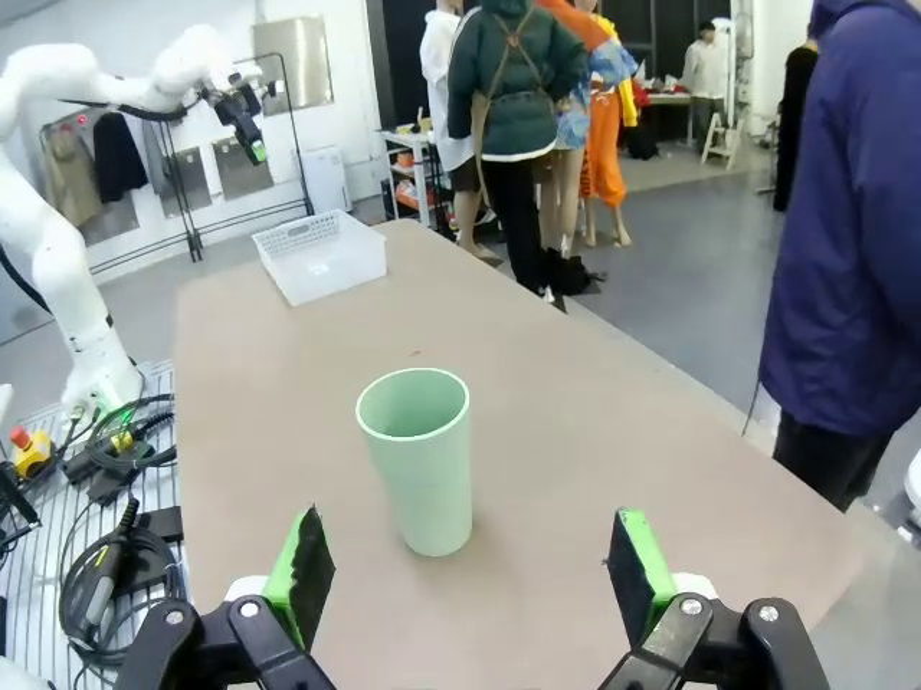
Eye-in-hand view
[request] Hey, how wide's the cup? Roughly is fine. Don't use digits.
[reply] seventy-three millimetres
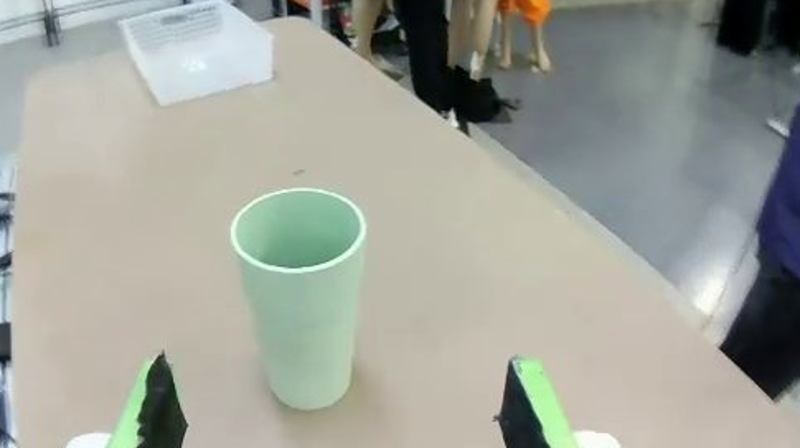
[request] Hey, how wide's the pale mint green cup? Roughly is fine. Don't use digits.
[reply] seventy-five millimetres
